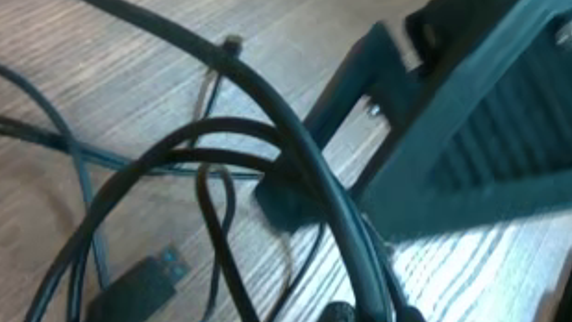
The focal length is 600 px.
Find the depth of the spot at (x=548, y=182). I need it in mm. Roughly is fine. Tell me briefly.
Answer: Roughly 129 mm from the viewpoint.
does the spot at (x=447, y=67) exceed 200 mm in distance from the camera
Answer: No
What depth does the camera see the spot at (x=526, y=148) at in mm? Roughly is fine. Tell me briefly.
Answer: Around 128 mm.
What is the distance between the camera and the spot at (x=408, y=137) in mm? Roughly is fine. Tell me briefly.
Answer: It's roughly 123 mm from the lens.
